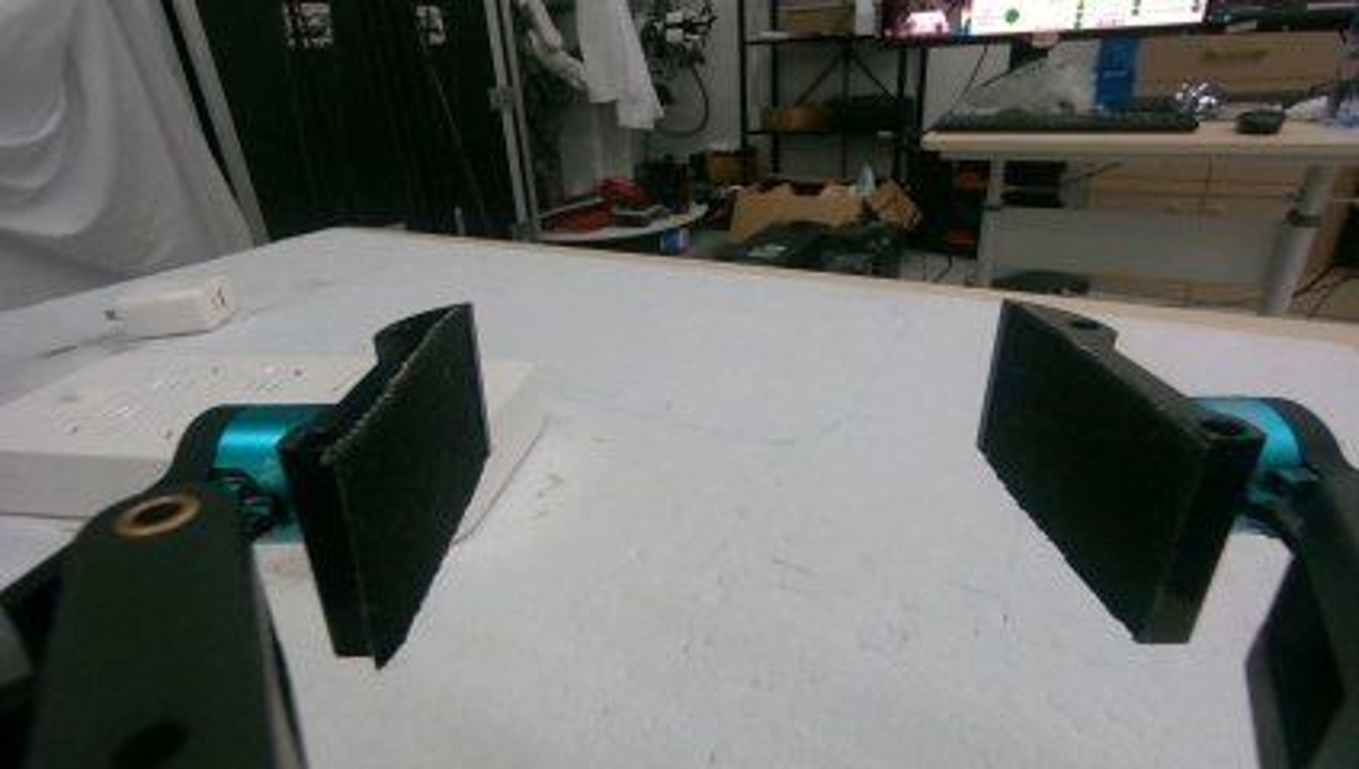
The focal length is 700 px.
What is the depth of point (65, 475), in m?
0.251
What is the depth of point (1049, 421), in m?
0.097
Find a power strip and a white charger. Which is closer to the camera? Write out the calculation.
Power strip: pixel (91, 430), depth ≈ 26.1 cm
White charger: pixel (168, 309), depth ≈ 42.7 cm
Compare the depths: 26.1 < 42.7
Closer: power strip
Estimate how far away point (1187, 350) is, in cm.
33.9
